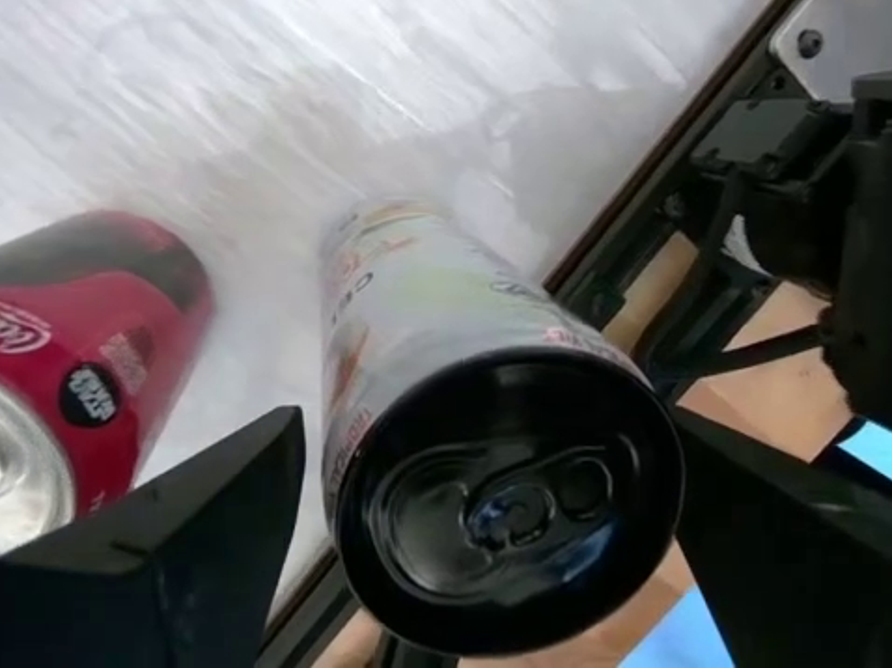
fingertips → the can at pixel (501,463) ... 0.6 inches
